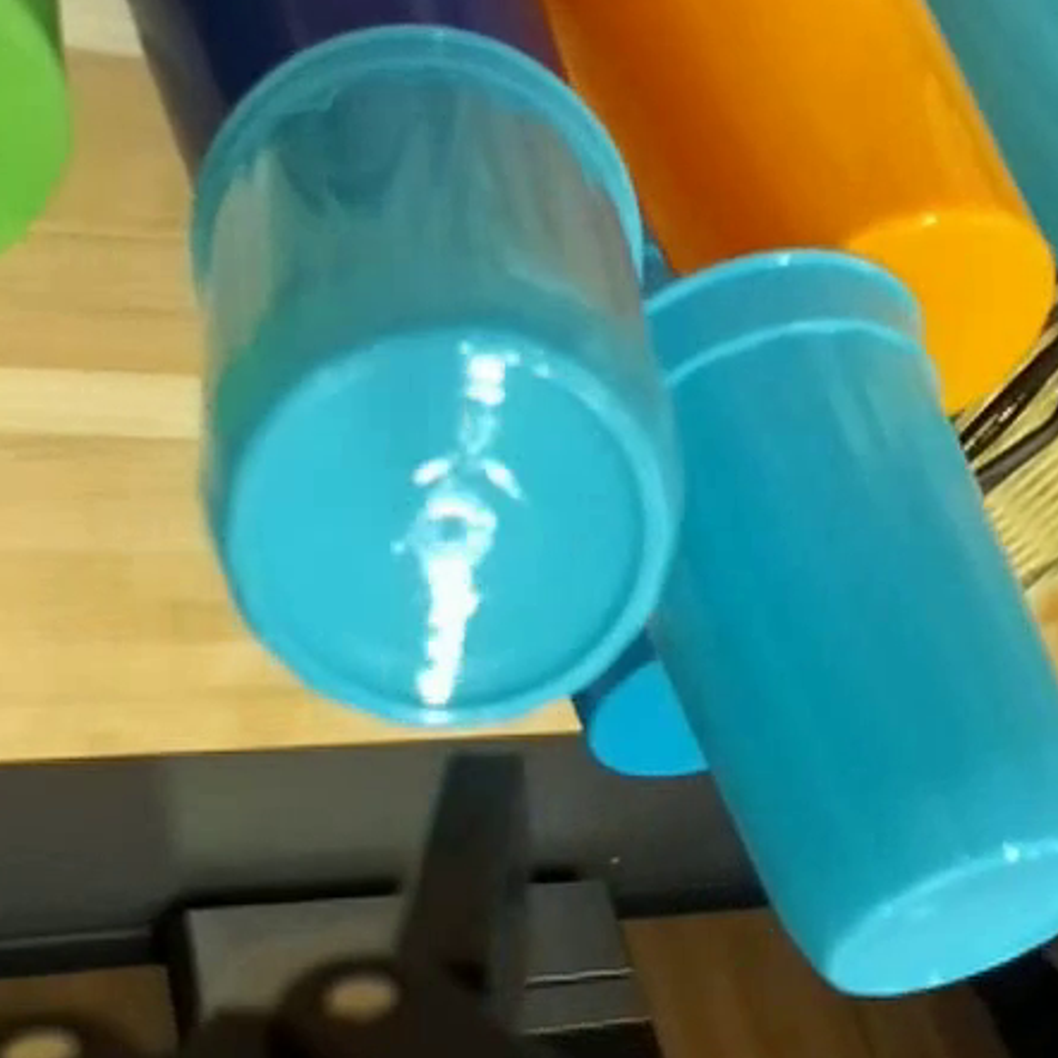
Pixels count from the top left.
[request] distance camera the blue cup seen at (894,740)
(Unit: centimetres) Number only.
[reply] 27.6
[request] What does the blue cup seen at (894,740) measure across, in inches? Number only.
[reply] 2.4
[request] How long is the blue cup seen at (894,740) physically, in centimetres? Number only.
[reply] 12.7
